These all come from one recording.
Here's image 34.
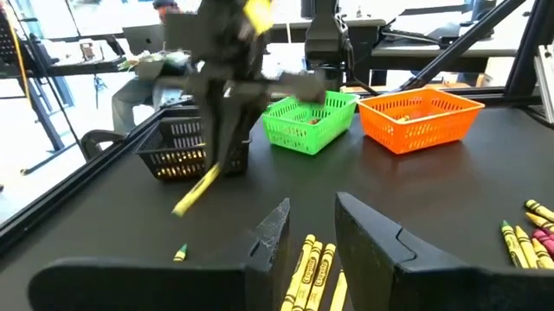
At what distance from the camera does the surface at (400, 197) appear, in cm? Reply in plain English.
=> Depth: 32.7 centimeters.
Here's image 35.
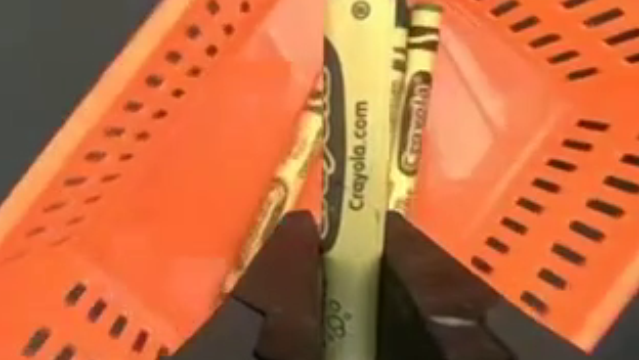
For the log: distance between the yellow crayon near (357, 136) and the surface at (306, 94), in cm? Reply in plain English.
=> About 9.7 centimeters.
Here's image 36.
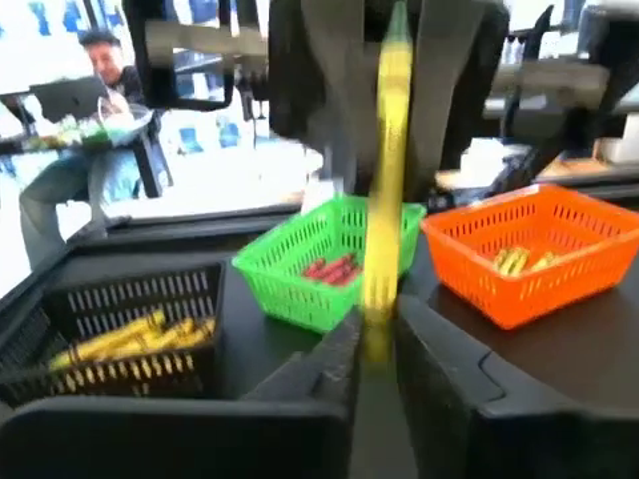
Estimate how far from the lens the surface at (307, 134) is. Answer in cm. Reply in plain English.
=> Close to 14.3 centimeters.
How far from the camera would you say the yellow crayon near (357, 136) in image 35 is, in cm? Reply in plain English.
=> The depth is 9.3 centimeters.
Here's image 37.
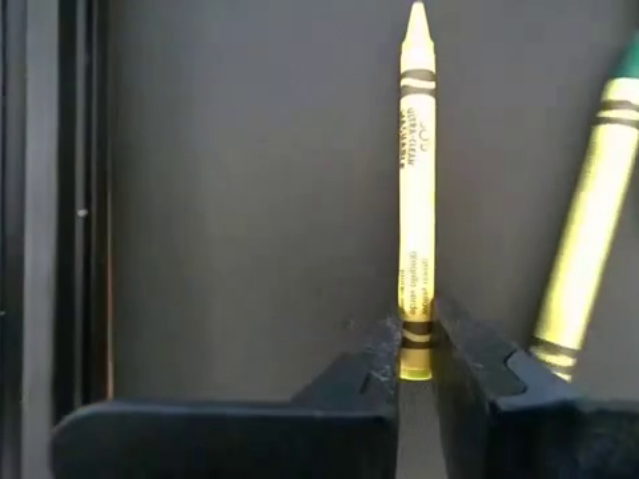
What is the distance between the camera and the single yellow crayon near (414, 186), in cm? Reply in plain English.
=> It's about 10.0 centimeters away.
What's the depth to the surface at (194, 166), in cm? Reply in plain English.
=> Roughly 11.1 centimeters.
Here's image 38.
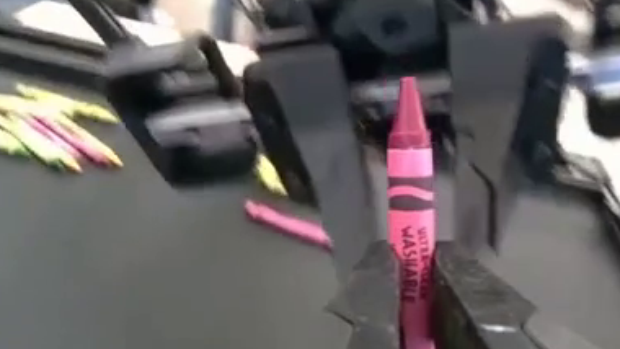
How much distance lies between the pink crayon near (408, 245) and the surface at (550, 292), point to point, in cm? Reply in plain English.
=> They're about 38.5 centimeters apart.
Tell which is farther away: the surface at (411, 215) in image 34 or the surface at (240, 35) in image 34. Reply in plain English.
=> the surface at (411, 215) in image 34
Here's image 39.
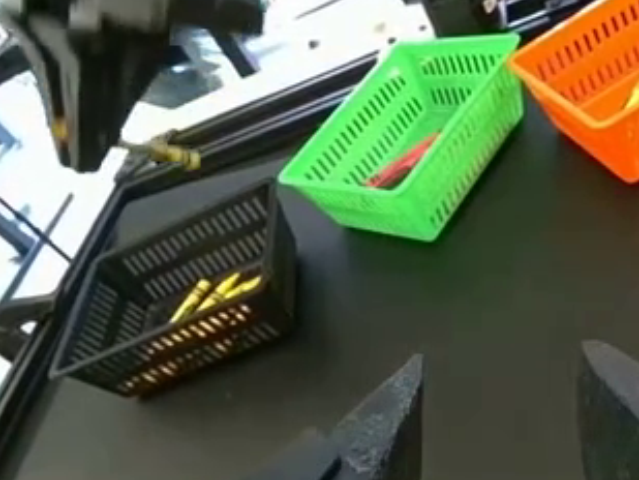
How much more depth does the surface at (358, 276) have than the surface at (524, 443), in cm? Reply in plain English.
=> Approximately 14.2 centimeters.
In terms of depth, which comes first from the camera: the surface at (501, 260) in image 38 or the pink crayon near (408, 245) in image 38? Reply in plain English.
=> The pink crayon near (408, 245) in image 38 sits closer.
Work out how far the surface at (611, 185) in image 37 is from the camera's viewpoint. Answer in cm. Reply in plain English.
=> Maybe 9.2 centimeters.
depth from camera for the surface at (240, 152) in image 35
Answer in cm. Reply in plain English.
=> Roughly 18.8 centimeters from the viewpoint.
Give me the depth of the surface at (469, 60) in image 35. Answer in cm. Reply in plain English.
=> 19.2 centimeters from the camera.
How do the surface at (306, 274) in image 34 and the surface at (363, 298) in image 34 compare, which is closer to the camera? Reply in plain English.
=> Going with the surface at (363, 298) in image 34.
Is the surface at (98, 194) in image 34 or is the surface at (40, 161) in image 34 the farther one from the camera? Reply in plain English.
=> It would be the surface at (40, 161) in image 34.
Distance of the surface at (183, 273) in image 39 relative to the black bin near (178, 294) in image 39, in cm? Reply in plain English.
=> Roughly 1.7 centimeters in a straight line.
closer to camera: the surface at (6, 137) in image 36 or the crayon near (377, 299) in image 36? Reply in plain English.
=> The crayon near (377, 299) in image 36 is closer to the camera.
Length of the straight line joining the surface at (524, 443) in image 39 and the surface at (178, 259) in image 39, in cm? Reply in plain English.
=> Roughly 29.9 centimeters in a straight line.
